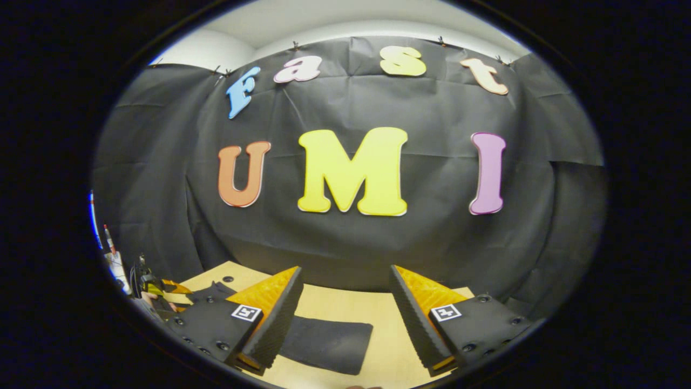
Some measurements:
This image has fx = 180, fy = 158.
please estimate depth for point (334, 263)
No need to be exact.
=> Approximately 24 inches
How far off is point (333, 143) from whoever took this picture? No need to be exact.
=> Approximately 23 inches
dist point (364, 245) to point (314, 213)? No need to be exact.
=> Approximately 8 inches
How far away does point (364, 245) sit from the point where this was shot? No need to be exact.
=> Approximately 23 inches
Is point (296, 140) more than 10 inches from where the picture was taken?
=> Yes
